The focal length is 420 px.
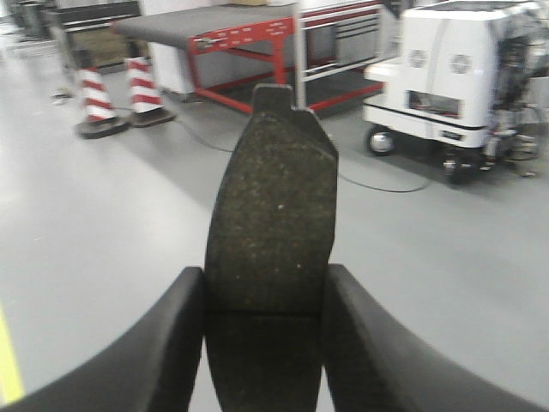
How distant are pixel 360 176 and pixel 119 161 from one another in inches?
61.23

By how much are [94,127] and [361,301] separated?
3439 mm

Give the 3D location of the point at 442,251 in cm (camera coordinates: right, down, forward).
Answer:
(71.9, 26.1, 173.6)

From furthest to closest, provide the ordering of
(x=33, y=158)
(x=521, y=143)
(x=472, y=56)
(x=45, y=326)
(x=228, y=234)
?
(x=33, y=158) > (x=521, y=143) > (x=472, y=56) > (x=45, y=326) > (x=228, y=234)

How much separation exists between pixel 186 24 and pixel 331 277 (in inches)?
108.21

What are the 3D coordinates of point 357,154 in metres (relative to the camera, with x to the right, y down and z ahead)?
(0.565, -0.203, 2.613)

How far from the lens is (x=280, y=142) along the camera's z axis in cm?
12.7

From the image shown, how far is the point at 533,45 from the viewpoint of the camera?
205.5 cm

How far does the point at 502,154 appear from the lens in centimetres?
218.9

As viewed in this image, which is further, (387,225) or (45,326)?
(387,225)

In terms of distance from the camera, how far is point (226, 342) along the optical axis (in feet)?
0.416

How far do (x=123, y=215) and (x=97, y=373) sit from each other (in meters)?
2.236

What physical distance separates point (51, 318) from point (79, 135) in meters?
2.069

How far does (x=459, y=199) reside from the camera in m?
2.072

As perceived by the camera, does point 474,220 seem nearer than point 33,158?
Yes

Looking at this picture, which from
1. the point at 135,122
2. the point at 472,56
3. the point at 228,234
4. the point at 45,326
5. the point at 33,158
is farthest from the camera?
the point at 135,122

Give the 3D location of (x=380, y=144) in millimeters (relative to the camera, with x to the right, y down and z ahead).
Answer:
(681, -256, 2518)

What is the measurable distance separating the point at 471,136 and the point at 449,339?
1.057 meters

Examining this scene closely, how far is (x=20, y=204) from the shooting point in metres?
2.361

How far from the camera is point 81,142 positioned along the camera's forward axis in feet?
10.427

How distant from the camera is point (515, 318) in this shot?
55.21 inches

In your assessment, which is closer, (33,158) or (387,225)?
(387,225)

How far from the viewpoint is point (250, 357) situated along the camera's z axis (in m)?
0.132
